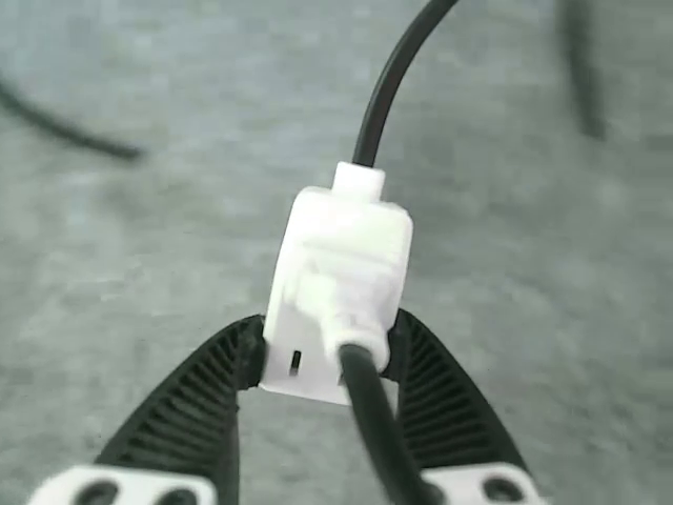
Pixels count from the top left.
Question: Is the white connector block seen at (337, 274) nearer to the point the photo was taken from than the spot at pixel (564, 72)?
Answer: yes

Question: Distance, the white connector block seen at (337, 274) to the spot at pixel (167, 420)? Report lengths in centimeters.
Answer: 4.8 cm

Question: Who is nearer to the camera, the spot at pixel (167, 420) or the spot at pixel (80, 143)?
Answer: the spot at pixel (167, 420)

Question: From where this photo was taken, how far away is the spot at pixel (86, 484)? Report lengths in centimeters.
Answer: 7.1 cm

